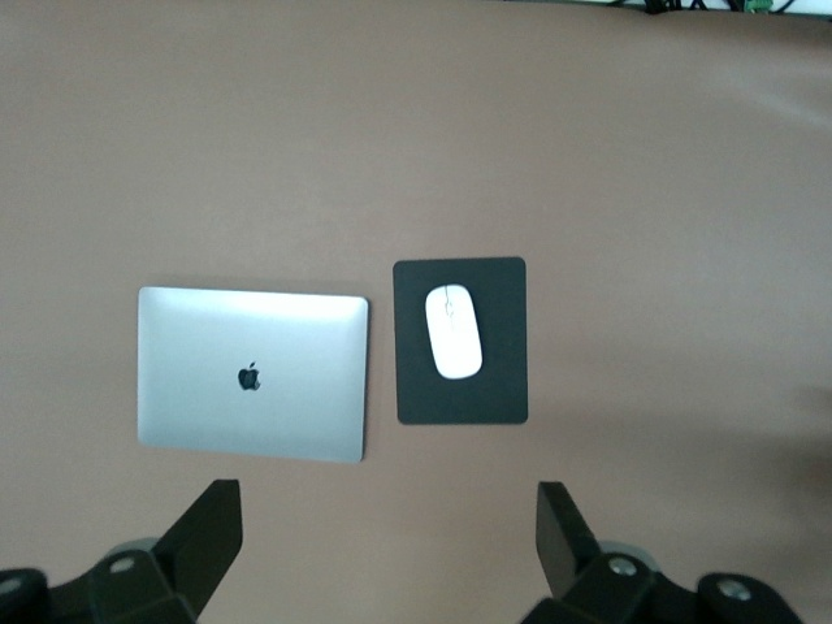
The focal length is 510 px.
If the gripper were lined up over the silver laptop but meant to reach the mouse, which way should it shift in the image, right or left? Right.
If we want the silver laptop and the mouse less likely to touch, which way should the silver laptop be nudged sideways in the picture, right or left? Left.
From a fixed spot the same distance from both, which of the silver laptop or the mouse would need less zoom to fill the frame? The silver laptop.
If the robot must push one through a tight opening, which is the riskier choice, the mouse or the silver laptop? The silver laptop.
